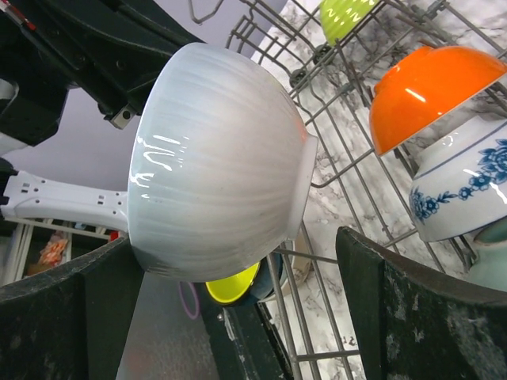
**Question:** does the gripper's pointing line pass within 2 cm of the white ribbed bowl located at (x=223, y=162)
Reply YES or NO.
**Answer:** NO

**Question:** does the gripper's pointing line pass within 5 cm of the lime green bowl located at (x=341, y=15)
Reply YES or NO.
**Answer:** NO

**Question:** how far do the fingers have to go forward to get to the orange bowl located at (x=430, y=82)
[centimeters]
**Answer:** 13.0 cm

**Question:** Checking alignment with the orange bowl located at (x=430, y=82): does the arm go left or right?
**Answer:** right

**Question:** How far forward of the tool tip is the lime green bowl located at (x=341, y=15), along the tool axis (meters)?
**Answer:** 0.319 m

